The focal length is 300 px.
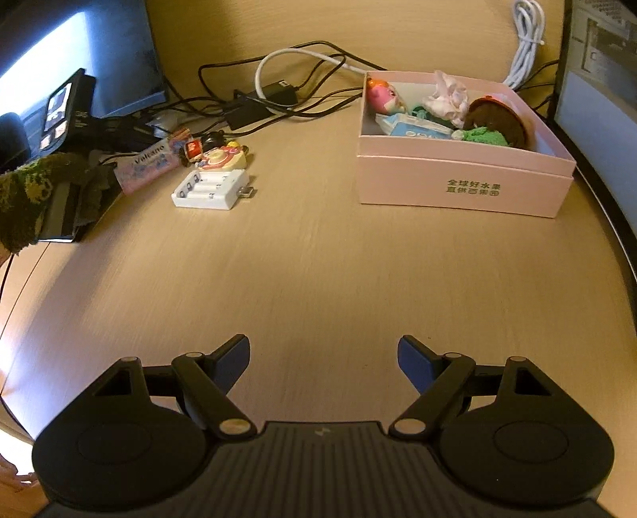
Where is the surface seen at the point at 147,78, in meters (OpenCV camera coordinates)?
(-0.237, -0.258, 0.280)

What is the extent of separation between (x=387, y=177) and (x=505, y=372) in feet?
0.629

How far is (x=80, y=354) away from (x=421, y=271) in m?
0.312

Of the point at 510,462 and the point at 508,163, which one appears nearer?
the point at 510,462

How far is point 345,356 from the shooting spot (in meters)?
0.183

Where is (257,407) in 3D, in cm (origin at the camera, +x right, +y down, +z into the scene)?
(-4.2, 8.5, 16.8)

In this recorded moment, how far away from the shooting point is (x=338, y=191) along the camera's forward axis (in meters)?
0.277

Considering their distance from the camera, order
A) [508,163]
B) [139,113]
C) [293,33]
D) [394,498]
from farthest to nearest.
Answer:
[139,113] → [293,33] → [508,163] → [394,498]

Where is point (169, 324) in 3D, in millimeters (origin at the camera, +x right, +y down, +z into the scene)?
(-125, 43, 211)

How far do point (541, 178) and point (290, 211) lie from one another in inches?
9.08

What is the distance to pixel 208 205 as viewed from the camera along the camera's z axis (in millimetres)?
283

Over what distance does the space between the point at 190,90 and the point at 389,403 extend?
0.562 metres

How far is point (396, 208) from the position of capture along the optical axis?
0.254 meters

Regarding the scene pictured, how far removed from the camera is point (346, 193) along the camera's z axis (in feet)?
0.896

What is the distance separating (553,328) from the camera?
0.553 ft

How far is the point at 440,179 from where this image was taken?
0.223 meters

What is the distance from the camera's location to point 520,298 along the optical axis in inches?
7.39

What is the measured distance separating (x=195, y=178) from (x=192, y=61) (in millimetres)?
277

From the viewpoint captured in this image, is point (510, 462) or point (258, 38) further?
point (258, 38)

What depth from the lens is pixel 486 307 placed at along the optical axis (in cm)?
18.8

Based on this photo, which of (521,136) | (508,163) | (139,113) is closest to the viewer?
(508,163)

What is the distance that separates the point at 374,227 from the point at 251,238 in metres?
0.107
